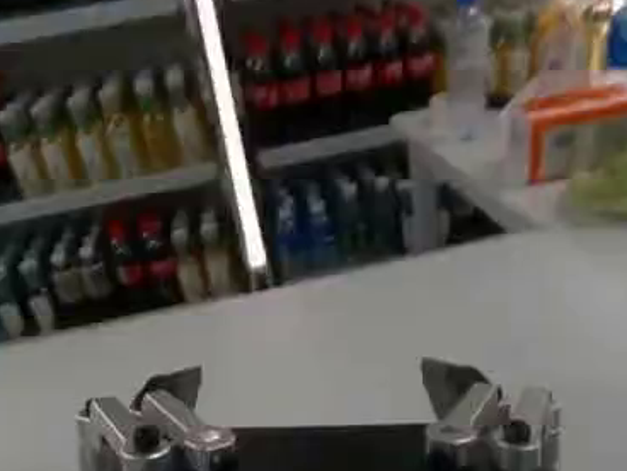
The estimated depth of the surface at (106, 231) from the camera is 4.5 feet.
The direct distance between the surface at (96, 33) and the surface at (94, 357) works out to 3.9 feet.
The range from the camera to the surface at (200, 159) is 4.1 feet.
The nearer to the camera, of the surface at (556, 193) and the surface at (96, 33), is the surface at (556, 193).
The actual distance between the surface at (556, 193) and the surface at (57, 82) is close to 4.2 feet.
